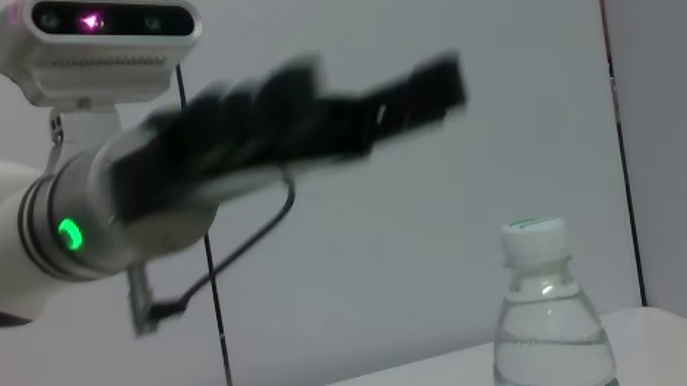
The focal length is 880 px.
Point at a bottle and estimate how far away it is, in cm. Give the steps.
Position in the image: (553, 356)
Edges: (494, 355), (609, 341)
Span in the image = sqrt((609 - 494)^2 + (355 - 341)^2) = 116 px
Physical span ≈ 5.6 cm
Depth = focal length * physical span / span in the image = 880 * 5.6 / 116 = 42.5 cm
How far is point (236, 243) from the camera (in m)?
0.79
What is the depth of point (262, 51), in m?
0.79
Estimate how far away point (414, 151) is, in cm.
83.1
